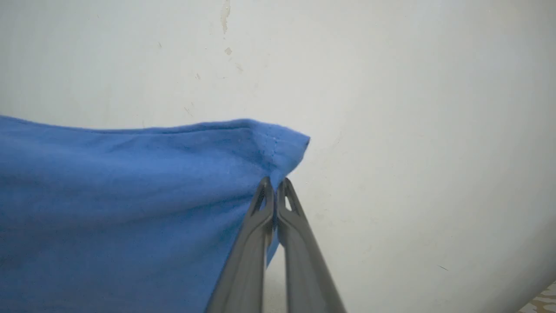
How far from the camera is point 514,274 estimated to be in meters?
0.473

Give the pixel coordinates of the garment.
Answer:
(130, 196)
